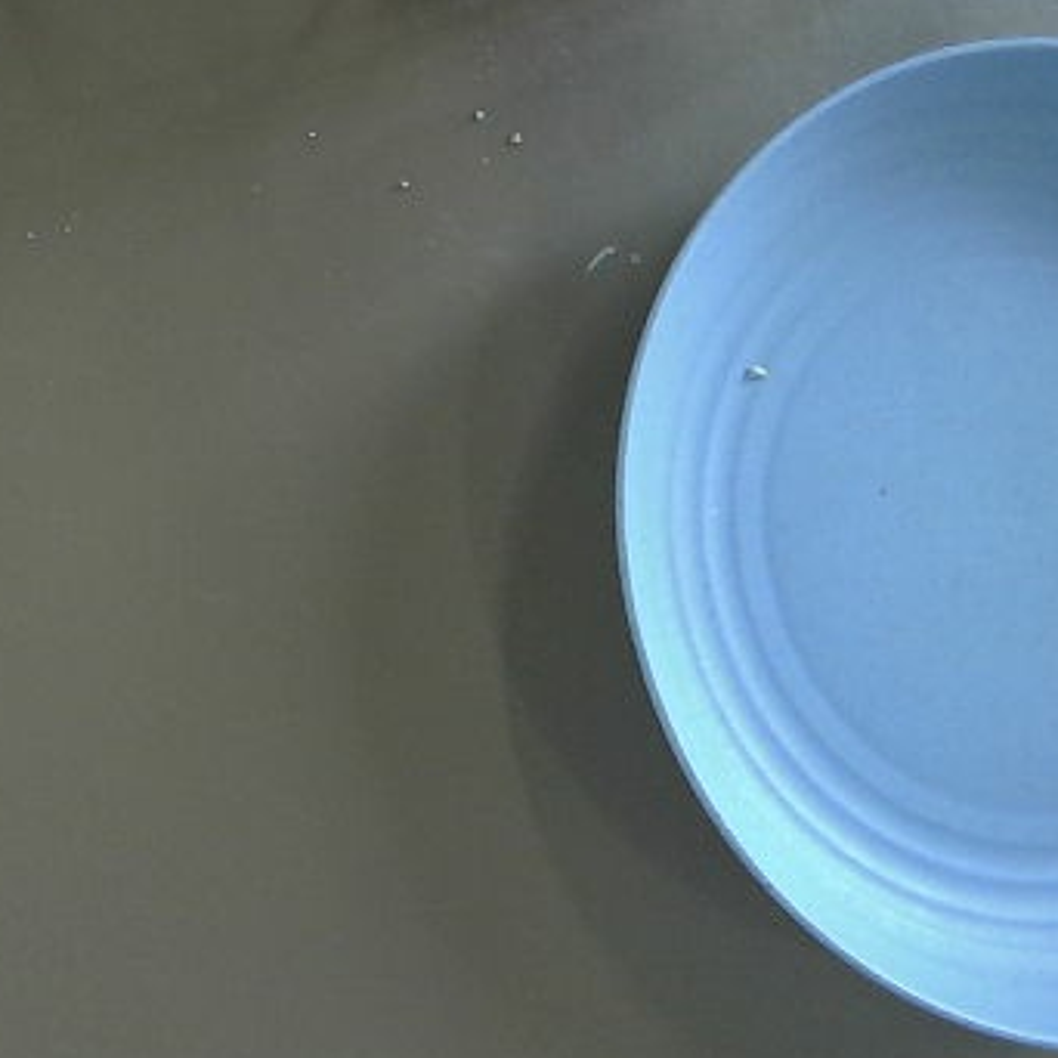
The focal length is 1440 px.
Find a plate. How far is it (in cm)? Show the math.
Location: (979, 459)
Edge pixels: (979, 44), (979, 1025)
Apparent size = 1025 − 44 = 981 px
Actual size ≈ 22.0 cm
Distance = focal length × actual size ÷ apparent size = 1440 × 22.0 ÷ 981 = 32.3 cm
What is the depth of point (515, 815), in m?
0.33
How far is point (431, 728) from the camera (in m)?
0.33
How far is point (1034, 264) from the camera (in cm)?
35.9
